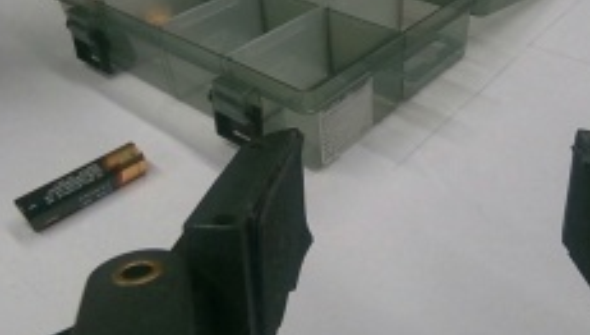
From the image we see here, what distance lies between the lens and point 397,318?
18.3 cm

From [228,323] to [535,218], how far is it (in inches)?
6.52

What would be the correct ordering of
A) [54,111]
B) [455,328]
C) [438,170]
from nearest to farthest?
[455,328] → [438,170] → [54,111]

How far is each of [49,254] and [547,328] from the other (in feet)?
0.594

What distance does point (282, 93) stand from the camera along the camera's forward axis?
0.223 meters

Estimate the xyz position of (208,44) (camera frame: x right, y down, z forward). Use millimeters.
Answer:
(-43, -63, 295)

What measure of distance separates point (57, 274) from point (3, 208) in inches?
1.93

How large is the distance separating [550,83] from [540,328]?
153mm

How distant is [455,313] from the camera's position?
18.1 cm

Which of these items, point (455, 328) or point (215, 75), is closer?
point (455, 328)

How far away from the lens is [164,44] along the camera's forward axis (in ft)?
0.879

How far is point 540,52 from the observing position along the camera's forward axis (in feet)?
0.986

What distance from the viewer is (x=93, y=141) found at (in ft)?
0.905

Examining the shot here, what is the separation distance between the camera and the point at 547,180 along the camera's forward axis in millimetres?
223

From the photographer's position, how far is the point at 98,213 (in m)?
0.239

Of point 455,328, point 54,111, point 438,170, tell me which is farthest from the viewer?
point 54,111

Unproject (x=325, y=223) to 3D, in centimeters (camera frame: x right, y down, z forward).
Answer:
(1.3, 2.2, 21.9)

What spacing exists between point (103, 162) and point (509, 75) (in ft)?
0.664

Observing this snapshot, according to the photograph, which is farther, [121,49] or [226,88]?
[121,49]

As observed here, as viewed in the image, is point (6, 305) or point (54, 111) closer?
point (6, 305)

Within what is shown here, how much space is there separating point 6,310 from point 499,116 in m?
0.215

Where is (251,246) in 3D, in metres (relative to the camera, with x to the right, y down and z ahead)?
(-0.005, 0.011, 0.077)

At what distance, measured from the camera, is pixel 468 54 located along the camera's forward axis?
0.997 ft
